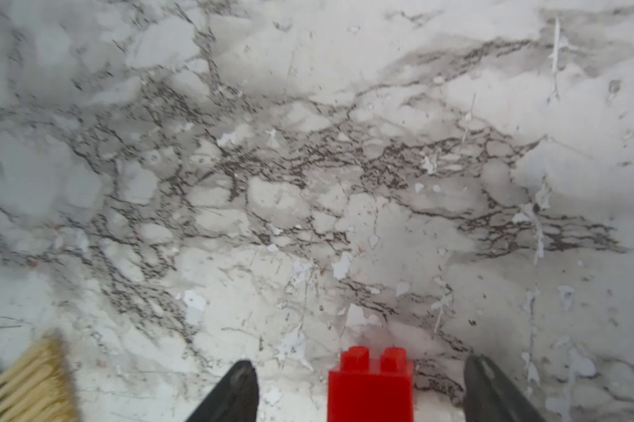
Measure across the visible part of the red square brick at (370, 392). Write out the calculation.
Actual size ~ 3.1 cm
Opposite edges: (327, 392), (412, 393)
Size in pixels = sqrt((412 - 327)**2 + (393 - 392)**2) = 85 px
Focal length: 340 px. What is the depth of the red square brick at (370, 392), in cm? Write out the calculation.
Distance from the camera = focal length * actual size / size in pixels = 340 * 3.1 / 85 = 12.4 cm
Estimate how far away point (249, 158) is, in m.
0.20
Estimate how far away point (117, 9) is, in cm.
25.9
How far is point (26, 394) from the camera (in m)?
0.17
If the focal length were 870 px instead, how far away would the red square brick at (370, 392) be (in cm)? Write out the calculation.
Distance from the camera = focal length * actual size / size in pixels = 870 * 3.1 / 85 = 31.7 cm
